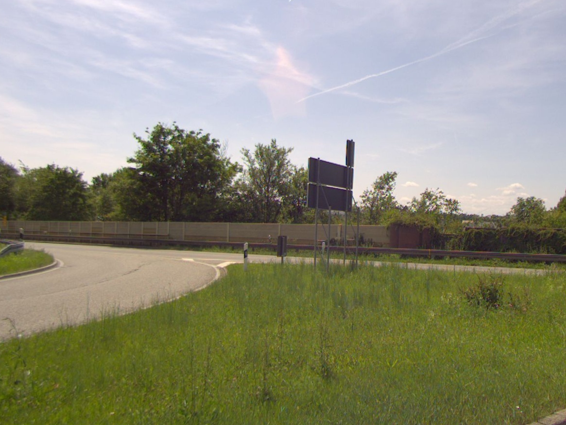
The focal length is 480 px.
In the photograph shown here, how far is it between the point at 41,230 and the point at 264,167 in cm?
2539

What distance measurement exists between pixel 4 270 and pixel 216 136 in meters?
31.3

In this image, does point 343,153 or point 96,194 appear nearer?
point 343,153

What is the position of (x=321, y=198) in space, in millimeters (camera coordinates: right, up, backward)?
(1320, 450, -15868)

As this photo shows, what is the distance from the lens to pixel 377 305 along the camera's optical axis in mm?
8325

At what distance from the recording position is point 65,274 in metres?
14.9

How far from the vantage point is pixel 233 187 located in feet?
142

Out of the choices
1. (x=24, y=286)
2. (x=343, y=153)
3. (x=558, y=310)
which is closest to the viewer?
(x=558, y=310)

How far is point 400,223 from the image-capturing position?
2925 centimetres

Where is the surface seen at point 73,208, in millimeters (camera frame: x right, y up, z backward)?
(-25831, 412, -62650)

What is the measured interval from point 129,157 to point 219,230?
43.4ft

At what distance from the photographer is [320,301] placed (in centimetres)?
892

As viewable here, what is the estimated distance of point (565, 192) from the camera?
46832 millimetres

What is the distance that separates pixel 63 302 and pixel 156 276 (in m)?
4.58

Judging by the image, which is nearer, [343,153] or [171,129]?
[343,153]

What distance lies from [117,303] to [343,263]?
7.42 meters

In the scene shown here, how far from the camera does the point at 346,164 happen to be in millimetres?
17248

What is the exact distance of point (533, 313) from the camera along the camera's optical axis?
6700 millimetres

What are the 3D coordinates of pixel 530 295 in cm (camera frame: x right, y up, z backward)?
(486, -157, -891)

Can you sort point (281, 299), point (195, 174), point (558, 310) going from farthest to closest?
point (195, 174) → point (281, 299) → point (558, 310)

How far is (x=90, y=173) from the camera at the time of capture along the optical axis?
74301 millimetres

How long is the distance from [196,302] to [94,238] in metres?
43.0

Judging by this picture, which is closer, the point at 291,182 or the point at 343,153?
the point at 343,153
